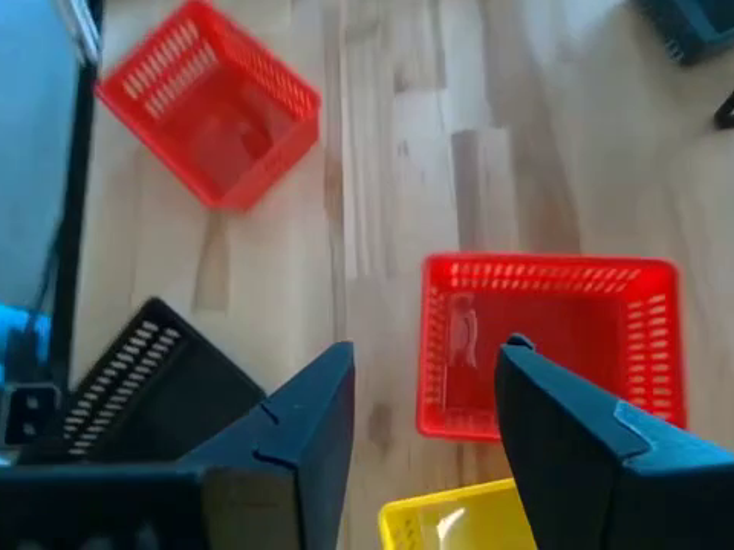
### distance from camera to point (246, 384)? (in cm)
36.9 cm

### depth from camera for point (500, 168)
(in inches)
14.9 in

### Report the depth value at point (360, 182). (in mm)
393 mm

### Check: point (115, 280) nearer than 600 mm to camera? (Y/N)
Y

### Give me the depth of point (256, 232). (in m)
0.397 m

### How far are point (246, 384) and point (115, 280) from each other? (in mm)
144 mm

